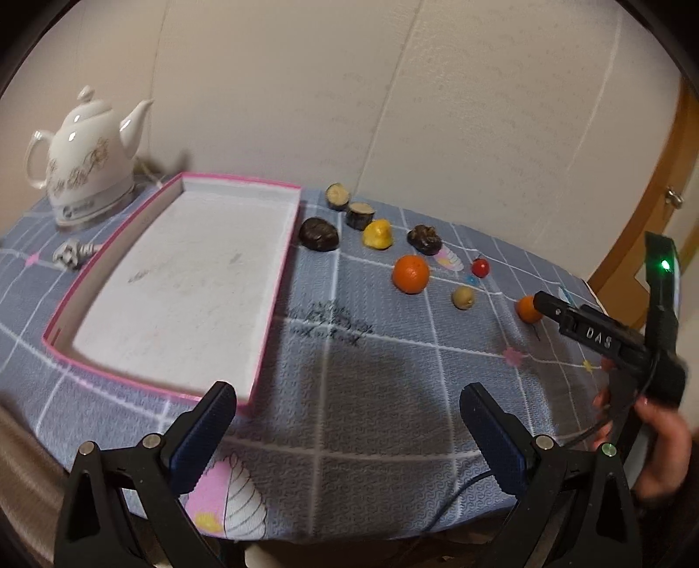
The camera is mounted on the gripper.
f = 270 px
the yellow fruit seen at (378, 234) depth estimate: 13 in
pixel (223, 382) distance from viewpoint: 4 in
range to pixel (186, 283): 8 in
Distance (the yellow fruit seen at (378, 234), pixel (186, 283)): 9 in
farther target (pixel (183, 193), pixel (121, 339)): Pixel (183, 193)
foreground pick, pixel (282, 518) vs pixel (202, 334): Pixel (282, 518)
